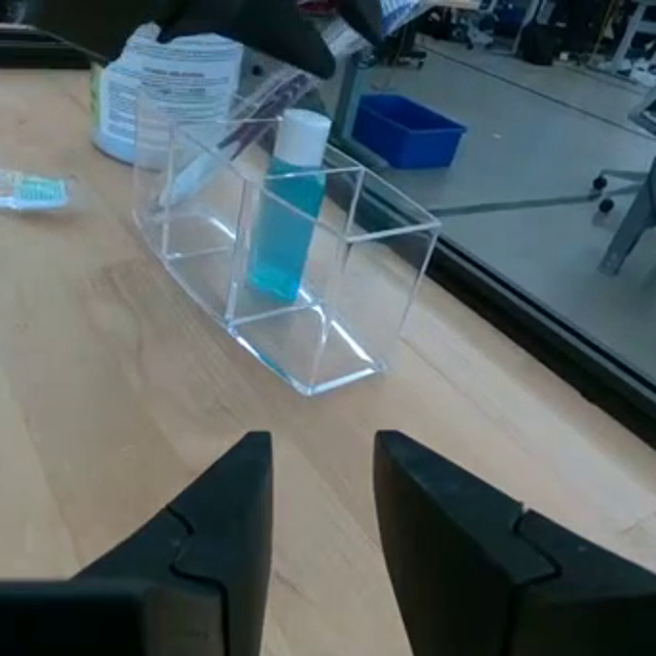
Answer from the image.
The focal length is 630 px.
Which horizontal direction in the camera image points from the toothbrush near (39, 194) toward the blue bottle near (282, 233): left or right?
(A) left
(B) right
B
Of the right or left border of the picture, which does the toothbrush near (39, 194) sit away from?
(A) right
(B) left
A
